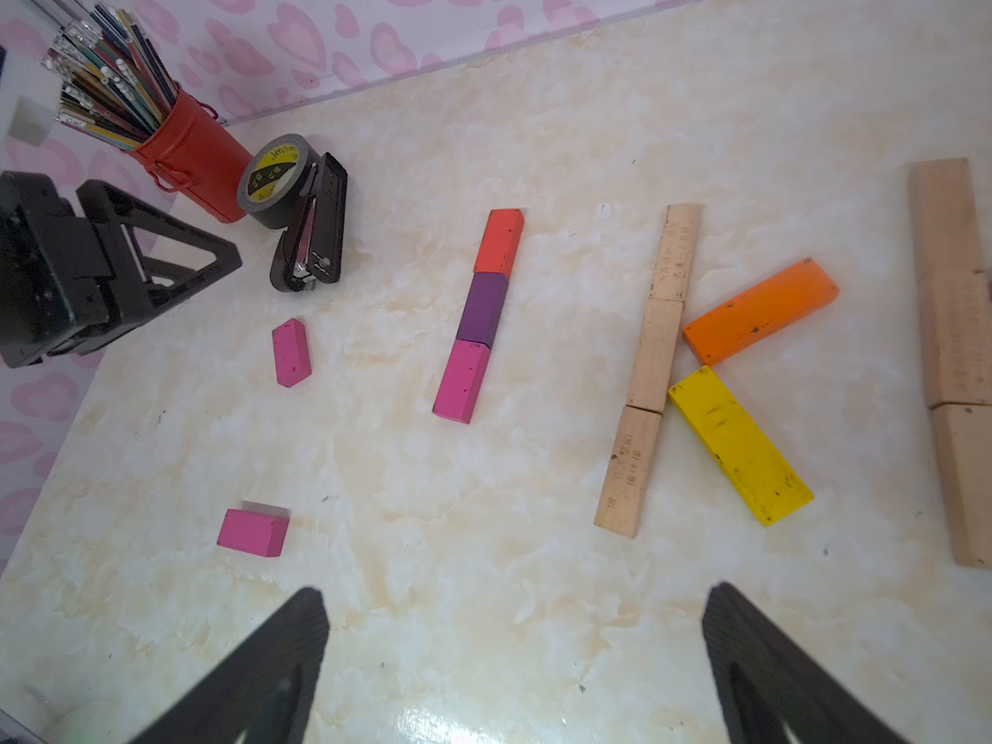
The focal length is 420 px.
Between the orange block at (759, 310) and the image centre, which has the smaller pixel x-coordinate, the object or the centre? the centre
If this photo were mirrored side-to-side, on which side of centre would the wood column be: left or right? left
